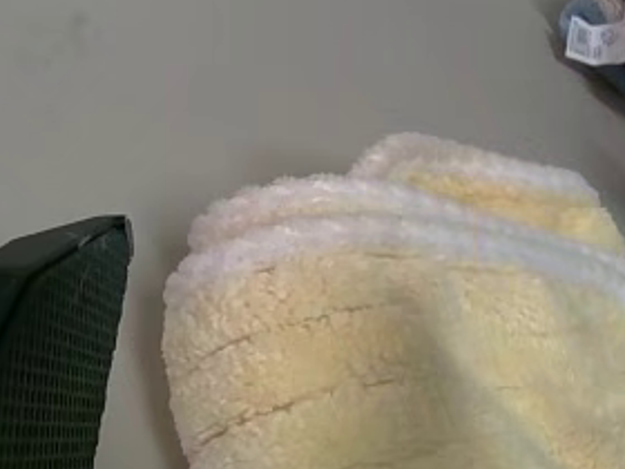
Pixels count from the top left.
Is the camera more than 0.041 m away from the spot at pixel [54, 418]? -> Yes.
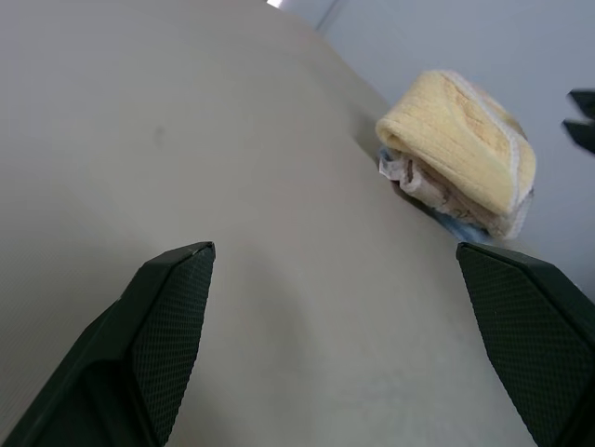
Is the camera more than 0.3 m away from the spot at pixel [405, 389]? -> No.
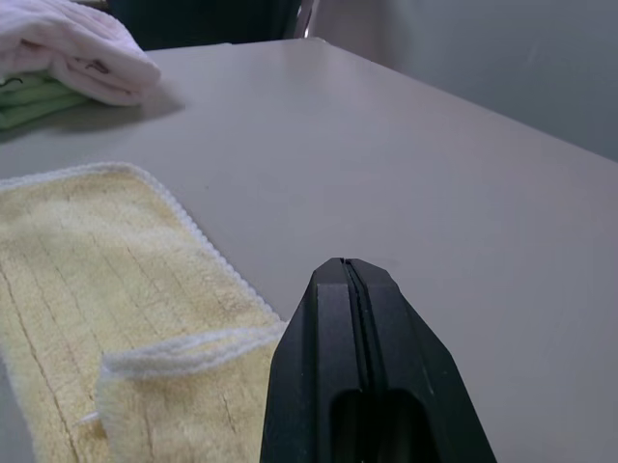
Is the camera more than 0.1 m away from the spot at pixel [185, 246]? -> Yes.
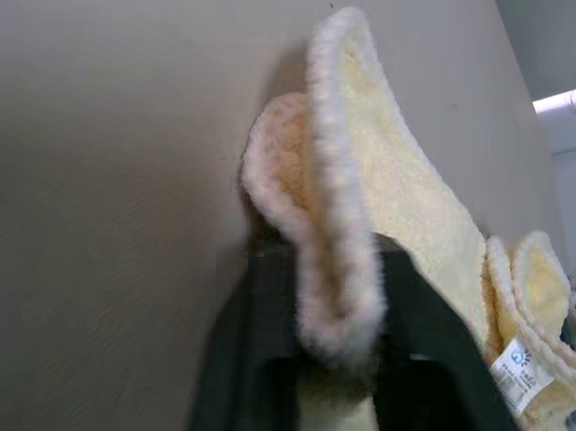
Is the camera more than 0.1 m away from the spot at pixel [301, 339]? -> No.
